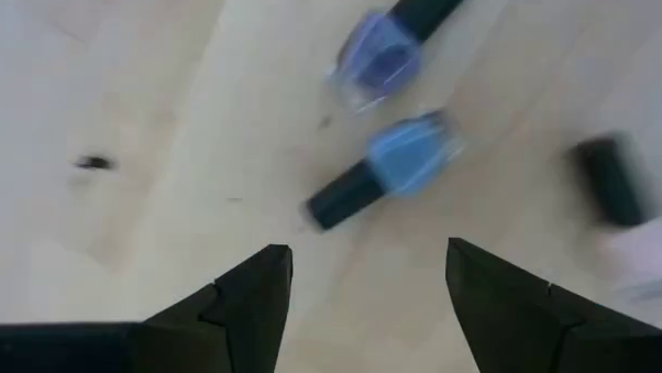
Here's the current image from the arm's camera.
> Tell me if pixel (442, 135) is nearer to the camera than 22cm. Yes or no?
Yes
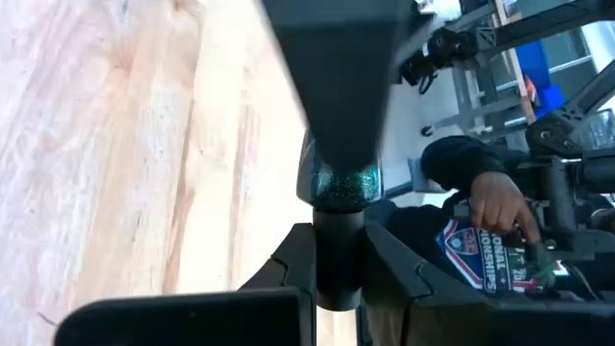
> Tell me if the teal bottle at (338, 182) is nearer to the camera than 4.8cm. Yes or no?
No
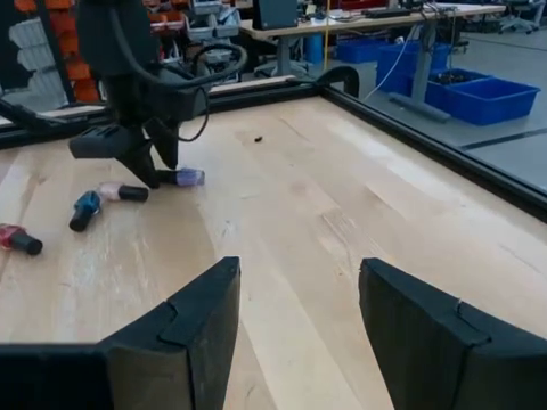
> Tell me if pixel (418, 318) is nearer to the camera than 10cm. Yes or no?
Yes
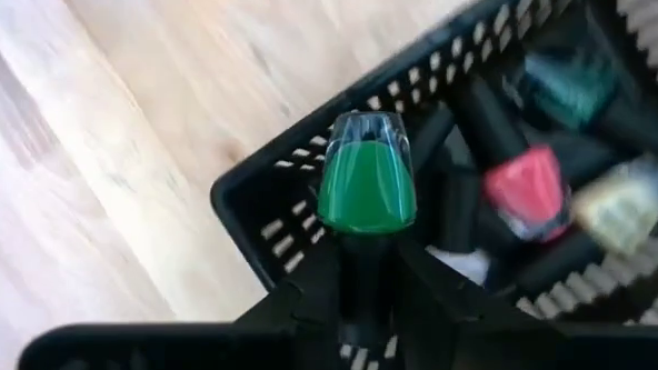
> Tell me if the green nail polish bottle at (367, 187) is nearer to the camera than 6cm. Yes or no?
No
